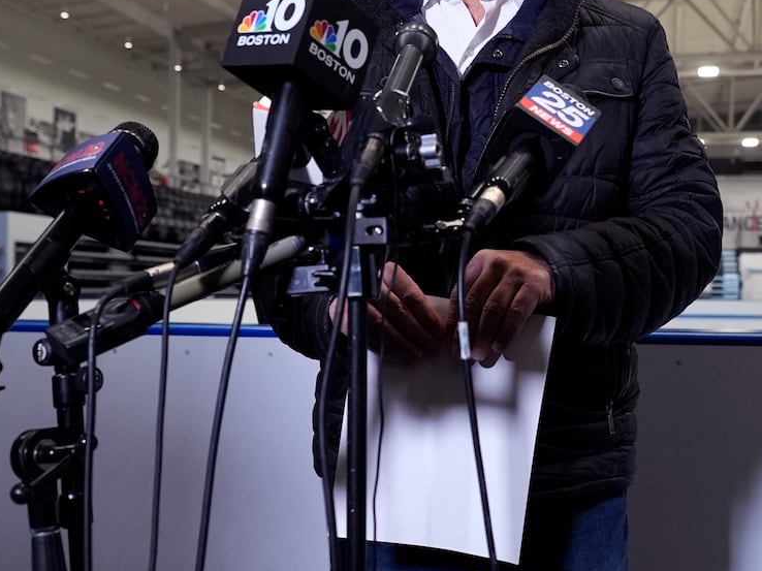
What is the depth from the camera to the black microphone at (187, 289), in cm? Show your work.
Edge pixels: (40, 365), (297, 236)
True size parallel to the image plane: about 20.2 cm
Size in the image = sqrt((297 - 40)^2 + (365 - 236)^2) = 288 px
Focal length: about 940 px
Depth = focal length * true size / size in the image = 940 * 20.2 / 288 = 65.9 cm
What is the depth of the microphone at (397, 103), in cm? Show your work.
Edge pixels: (421, 21), (426, 163)
True size parallel to the image plane: about 9.7 cm
Size in the image = sqrt((426 - 421)^2 + (163 - 21)^2) = 142 px
Depth = focal length * true size / size in the image = 940 * 9.7 / 142 = 64.2 cm
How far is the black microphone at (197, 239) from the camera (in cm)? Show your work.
Edge pixels: (105, 306), (257, 163)
True size parallel to the image plane: about 14.8 cm
Size in the image = sqrt((257 - 105)^2 + (306 - 163)^2) = 209 px
Depth = focal length * true size / size in the image = 940 * 14.8 / 209 = 66.6 cm
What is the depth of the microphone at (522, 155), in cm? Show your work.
Edge pixels: (580, 93), (464, 230)
True size parallel to the image plane: about 14.0 cm
Size in the image = sqrt((580 - 464)^2 + (230 - 93)^2) = 180 px
Depth = focal length * true size / size in the image = 940 * 14.0 / 180 = 73.1 cm
